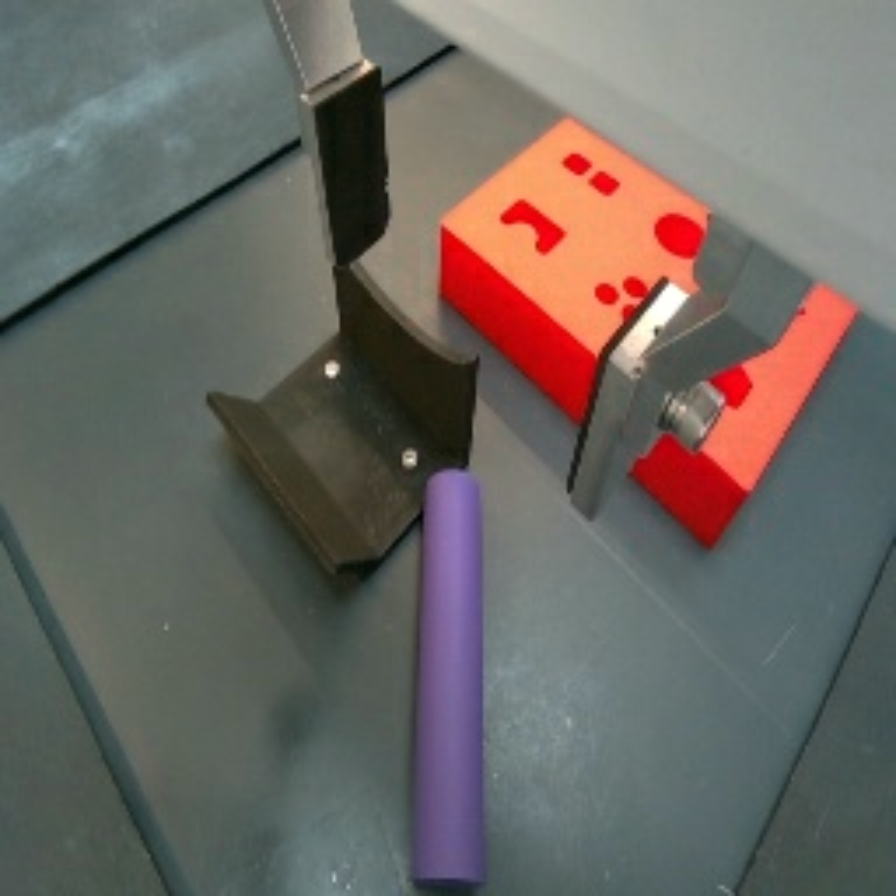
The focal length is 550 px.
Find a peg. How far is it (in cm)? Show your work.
Position in the image: (449, 666)
Opposite edges: (418, 679), (481, 679)
Size in pixels = 481 − 418 = 63 px
Actual size ≈ 3.0 cm
Distance = focal length × actual size / size in pixels = 550 × 3.0 / 63 = 26.2 cm
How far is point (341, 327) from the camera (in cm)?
37.9
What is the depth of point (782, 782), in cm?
26.7
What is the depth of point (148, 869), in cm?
23.5
